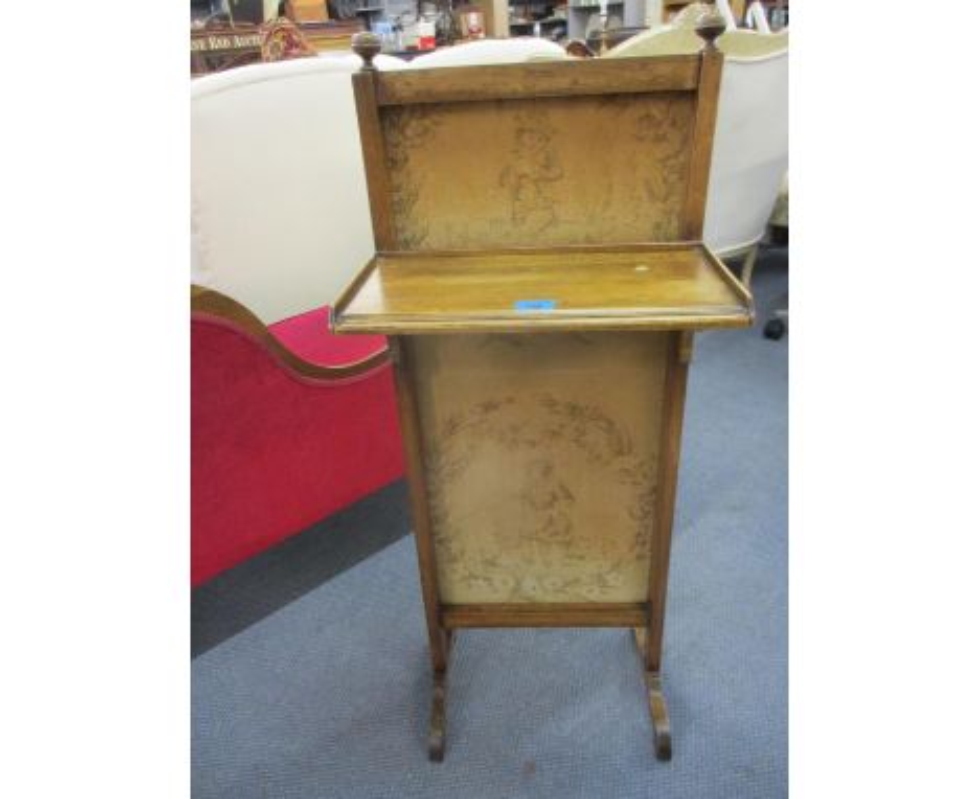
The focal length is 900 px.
Question: Which one is deeper in the image, the wooden shelf at (542, 289) or the spot at pixel (436, 358)?
A: the spot at pixel (436, 358)
B: the wooden shelf at (542, 289)
Answer: A

Question: Depth to the spot at pixel (678, 235), please.
A: 1.29 m
B: 0.85 m
C: 0.56 m
D: 0.37 m
Answer: A

Question: distance from camera to the spot at pixel (465, 183)?
A: 1.28 m
B: 0.61 m
Answer: A

Question: I want to know how far the spot at pixel (434, 379) is from the camera.
A: 4.34 m
B: 2.06 m
C: 1.42 m
D: 2.99 m
Answer: C

